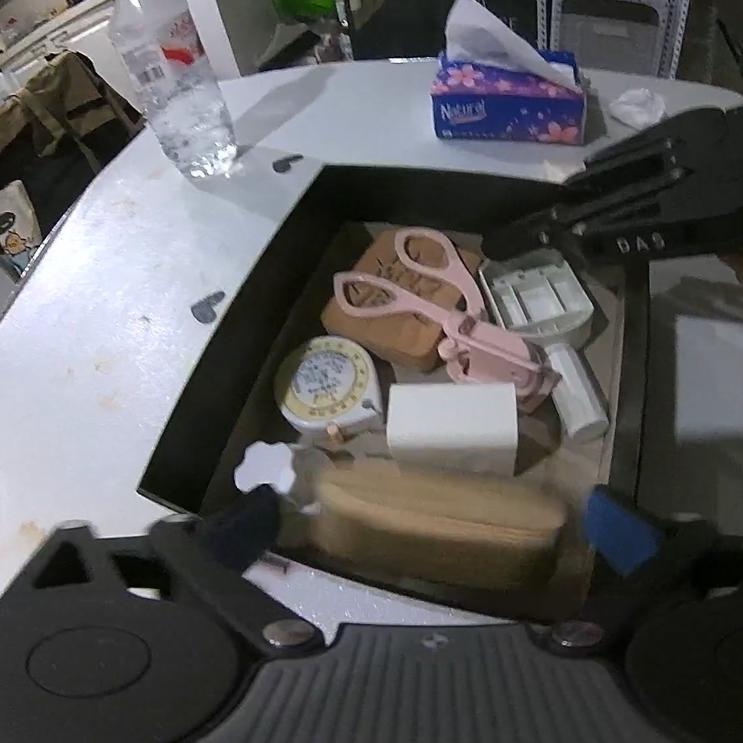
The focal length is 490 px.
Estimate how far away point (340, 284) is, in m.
0.25
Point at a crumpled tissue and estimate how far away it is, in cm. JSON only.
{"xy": [638, 107], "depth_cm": 34.0}
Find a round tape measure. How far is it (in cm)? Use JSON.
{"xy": [330, 383], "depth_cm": 23.1}
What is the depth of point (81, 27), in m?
1.13
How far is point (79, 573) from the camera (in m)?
0.07
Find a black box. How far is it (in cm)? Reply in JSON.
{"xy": [304, 206], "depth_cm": 23.6}
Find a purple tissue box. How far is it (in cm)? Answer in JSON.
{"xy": [507, 101], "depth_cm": 31.9}
